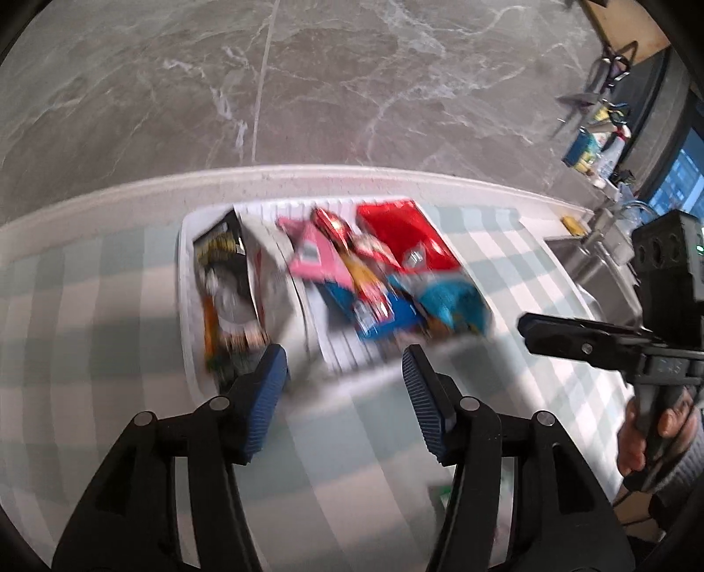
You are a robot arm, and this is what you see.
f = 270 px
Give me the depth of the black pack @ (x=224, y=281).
Roughly 19.8 cm.

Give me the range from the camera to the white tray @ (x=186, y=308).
Estimated at 19.8 cm.

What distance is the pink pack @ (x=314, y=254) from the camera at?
Looks like 24.4 cm.

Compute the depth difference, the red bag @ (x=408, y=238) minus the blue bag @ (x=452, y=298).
6.8 cm more distance.

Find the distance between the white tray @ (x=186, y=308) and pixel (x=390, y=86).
Close to 31.5 cm.

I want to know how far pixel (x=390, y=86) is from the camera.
About 25.3 cm from the camera.

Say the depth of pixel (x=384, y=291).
I'd say 24.6 cm.

